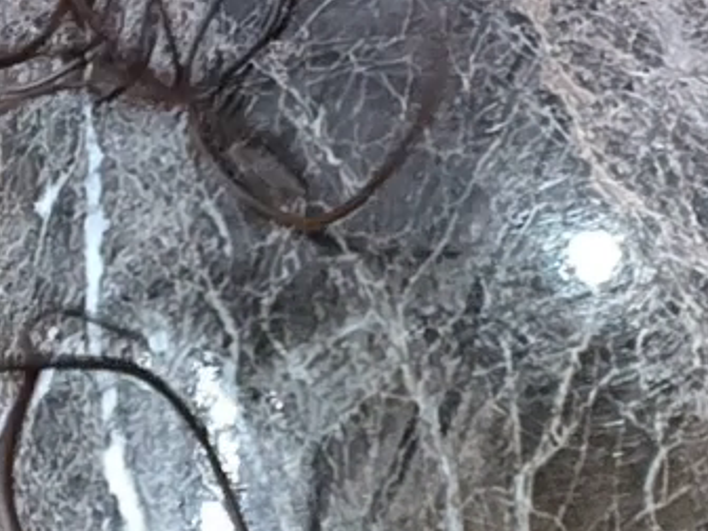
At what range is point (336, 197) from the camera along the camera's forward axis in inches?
5.17

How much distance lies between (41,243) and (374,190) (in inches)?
3.09

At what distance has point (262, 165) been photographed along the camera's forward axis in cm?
14.0

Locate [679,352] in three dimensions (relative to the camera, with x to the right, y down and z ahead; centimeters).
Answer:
(4.9, 1.3, 10.1)

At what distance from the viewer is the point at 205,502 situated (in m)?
0.117

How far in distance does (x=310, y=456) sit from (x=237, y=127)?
69mm

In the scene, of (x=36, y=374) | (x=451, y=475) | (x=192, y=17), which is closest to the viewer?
(x=451, y=475)

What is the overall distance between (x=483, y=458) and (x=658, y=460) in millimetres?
26

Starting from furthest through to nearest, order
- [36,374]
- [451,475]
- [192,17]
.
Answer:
[192,17], [36,374], [451,475]

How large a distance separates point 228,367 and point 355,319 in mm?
24

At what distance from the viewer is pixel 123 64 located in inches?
6.54

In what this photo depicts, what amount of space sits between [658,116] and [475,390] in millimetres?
56

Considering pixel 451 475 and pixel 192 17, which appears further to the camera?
pixel 192 17

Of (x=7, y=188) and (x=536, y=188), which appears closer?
(x=536, y=188)

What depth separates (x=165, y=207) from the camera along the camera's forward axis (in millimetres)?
144

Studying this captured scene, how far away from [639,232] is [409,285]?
0.127ft

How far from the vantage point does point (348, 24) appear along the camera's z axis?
146mm

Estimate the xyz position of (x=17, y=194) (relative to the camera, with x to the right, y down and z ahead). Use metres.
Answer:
(-0.082, -0.017, 0.162)

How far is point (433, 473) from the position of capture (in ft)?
0.351

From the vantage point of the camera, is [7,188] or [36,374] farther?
[7,188]

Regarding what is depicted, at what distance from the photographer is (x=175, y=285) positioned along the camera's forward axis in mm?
136

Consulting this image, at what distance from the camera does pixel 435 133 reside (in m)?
0.129

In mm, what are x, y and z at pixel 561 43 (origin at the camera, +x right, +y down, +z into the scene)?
(39, -41, 127)
